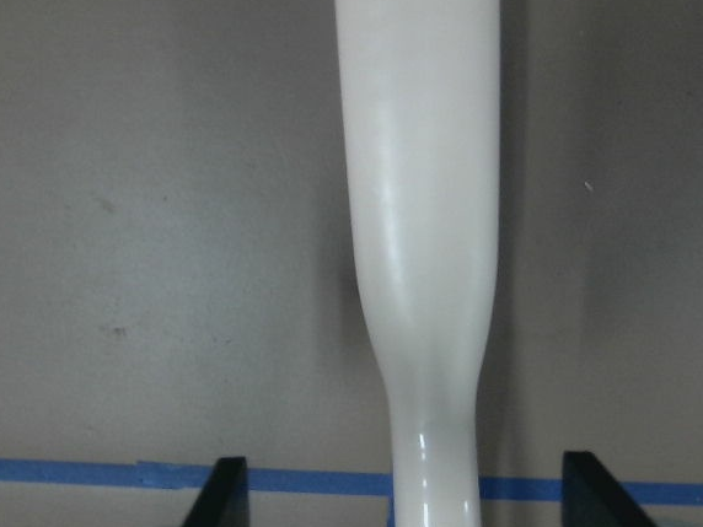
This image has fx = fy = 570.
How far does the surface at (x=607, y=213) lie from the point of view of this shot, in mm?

195 mm

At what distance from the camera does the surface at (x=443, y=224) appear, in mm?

143 mm

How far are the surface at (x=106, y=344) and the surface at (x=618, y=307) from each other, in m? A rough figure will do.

0.19 m

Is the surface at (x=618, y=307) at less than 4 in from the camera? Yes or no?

no

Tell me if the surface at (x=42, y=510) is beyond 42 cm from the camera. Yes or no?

no

